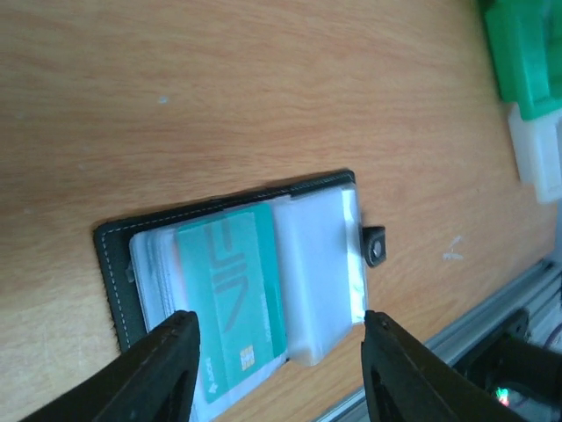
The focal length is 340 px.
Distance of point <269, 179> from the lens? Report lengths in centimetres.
Approximately 18.7 centimetres

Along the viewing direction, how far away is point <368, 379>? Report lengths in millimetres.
Approximately 93 millimetres

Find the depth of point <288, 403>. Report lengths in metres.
Approximately 0.211 metres

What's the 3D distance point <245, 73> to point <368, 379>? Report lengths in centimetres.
Approximately 14.5 centimetres

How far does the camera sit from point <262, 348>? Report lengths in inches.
Approximately 7.1 inches

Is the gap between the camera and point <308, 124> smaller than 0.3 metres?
Yes

